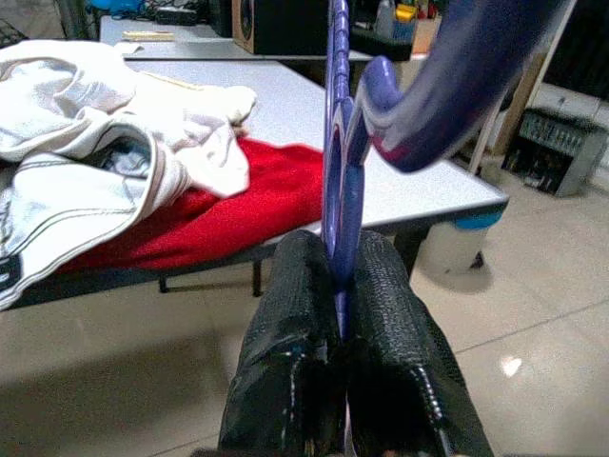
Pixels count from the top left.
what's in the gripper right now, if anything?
A purple plastic hanger
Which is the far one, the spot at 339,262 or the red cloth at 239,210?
the red cloth at 239,210
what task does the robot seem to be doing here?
It seems to be handling clothes hangers, probably to hang up the clothes on the table.
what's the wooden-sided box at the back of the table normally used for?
Playing sound, it looks like a speaker
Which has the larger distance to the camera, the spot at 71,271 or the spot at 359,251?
the spot at 71,271
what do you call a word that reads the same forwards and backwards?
A palindrome
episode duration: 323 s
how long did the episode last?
The episode lasted 323 s.
